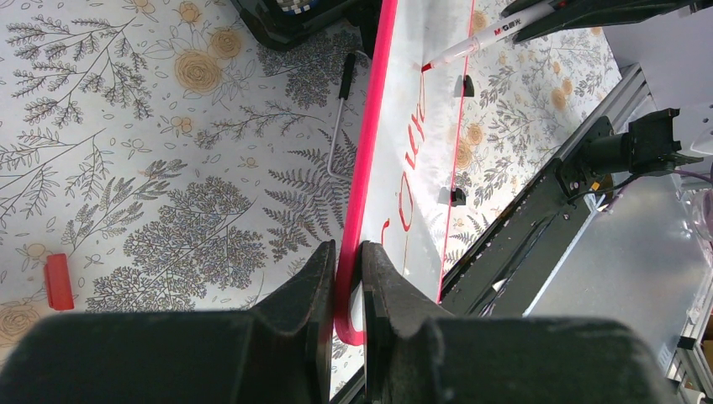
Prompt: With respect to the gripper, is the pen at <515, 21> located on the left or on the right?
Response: Right

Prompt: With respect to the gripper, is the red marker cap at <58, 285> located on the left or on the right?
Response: Left

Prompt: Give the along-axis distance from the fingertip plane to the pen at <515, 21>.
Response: About 129 mm

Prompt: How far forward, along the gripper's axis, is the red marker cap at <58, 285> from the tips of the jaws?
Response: About 42 mm

